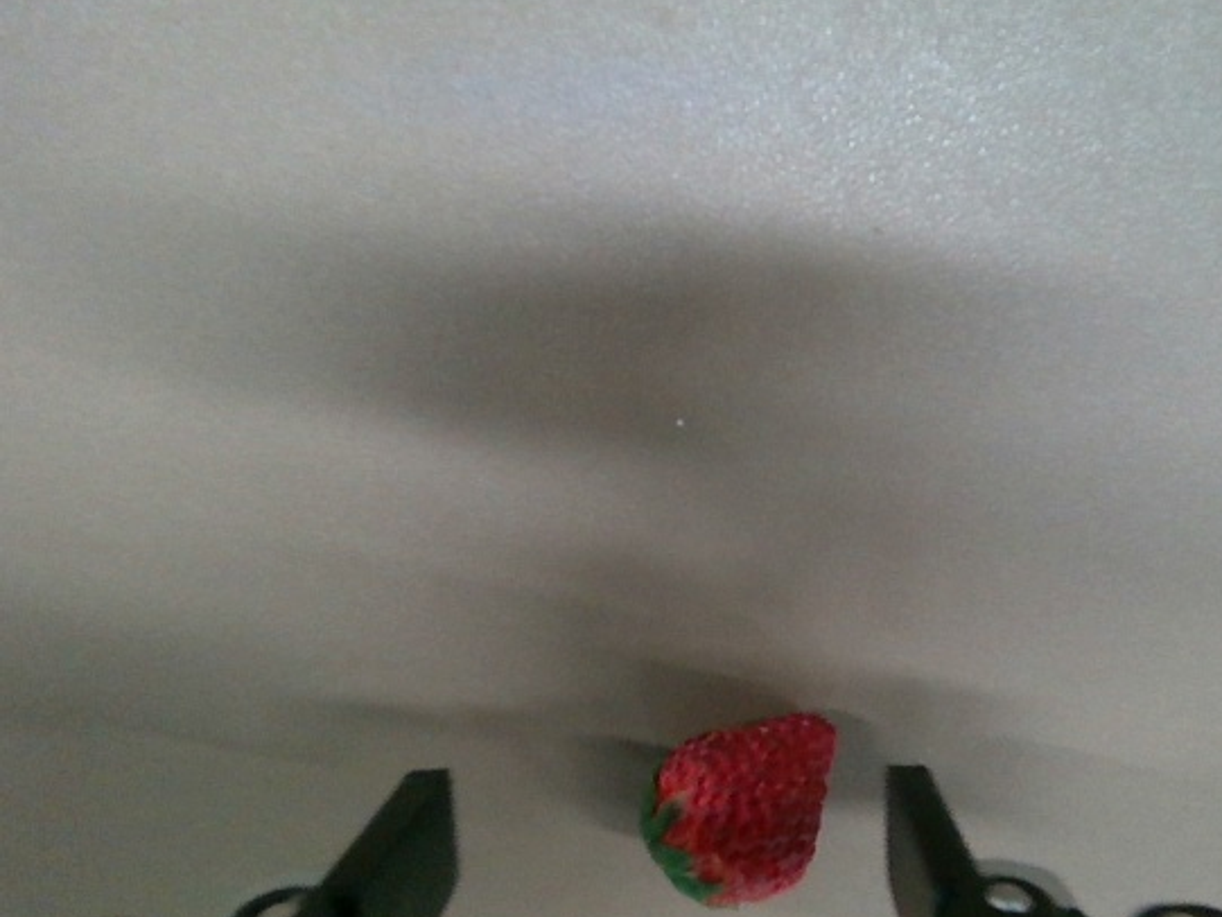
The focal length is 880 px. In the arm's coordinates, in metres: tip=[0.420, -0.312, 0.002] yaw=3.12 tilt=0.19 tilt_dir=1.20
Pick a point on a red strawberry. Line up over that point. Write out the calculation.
Red strawberry: pixel (735, 800)
Going straight down, the gripper lands at: (671, 800)
Error right in the picture ≈ 0.013 m
Error up in the picture ≈ 0.006 m
Picture right, in the arm's axes = (cos(yaw), sin(yaw)) = (cos(3.12), sin(3.12)) = (-1.000, 0.022)
Picture up, in the arm's axes = (-sin(yaw), cos(yaw)) = (-0.022, -1.000)
Move = error right × picture right + error up × picture up = 0.013 × (-1.000, 0.022) + 0.006 × (-0.022, -1.000) = (-0.013, -0.006) m
New position = tip + move = (0.420, -0.312) + (-0.013, -0.006) = (0.407, -0.318) m
Length of the move = √((-0.013)² + (-0.006)²) = 0.014 m
Lined up before the move (within 0.02 m)? 0.014 < 0.02, so yes
